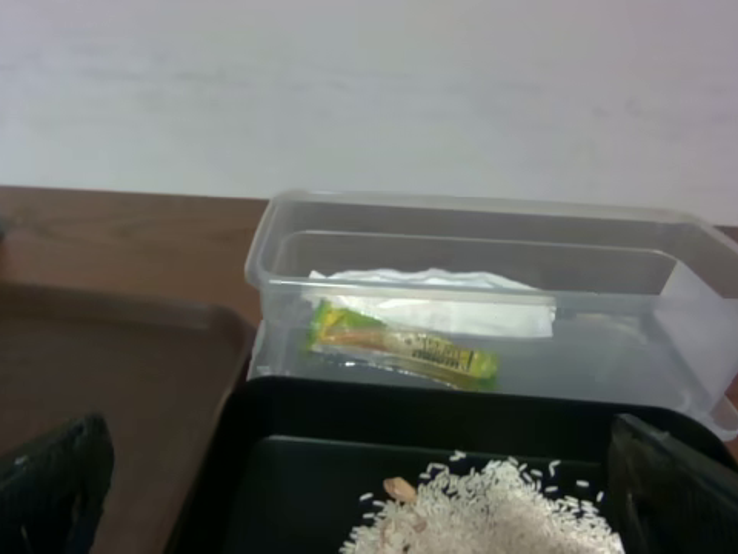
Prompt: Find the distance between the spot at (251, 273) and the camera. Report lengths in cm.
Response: 27.5

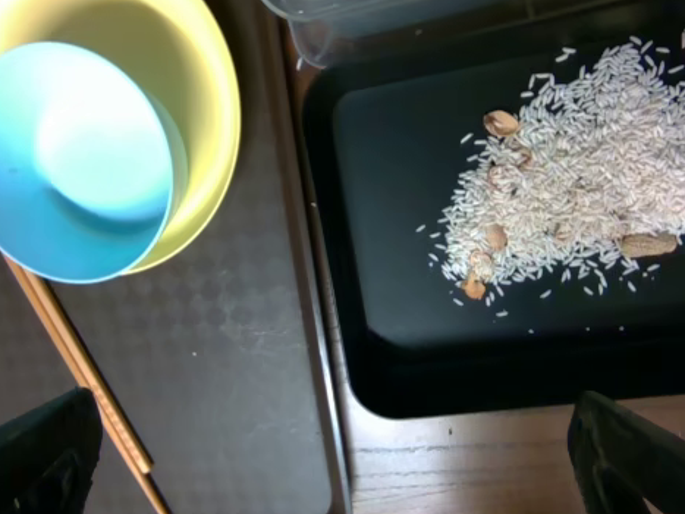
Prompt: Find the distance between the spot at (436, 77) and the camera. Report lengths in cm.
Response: 25.4

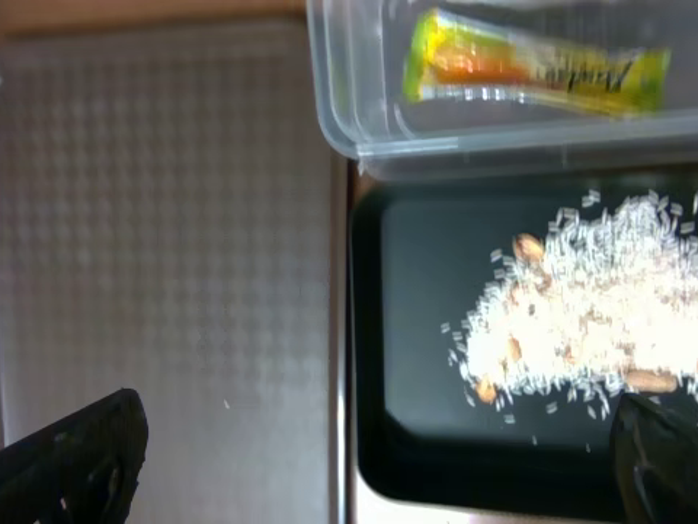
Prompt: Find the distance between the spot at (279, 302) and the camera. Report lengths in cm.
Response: 32.2

